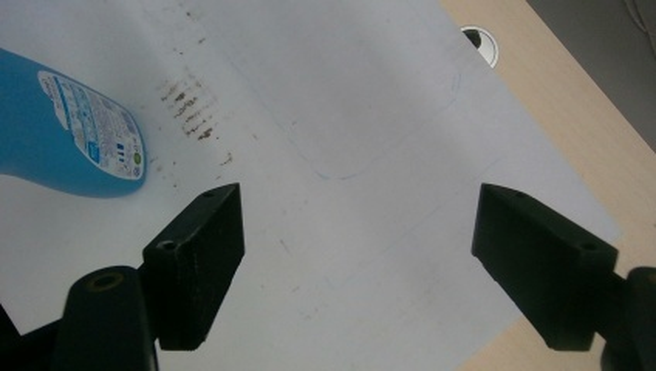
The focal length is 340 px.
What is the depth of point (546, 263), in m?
0.07
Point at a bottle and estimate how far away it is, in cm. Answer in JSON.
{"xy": [62, 132], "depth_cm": 21.3}
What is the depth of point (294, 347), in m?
0.30
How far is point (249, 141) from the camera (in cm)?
32.0
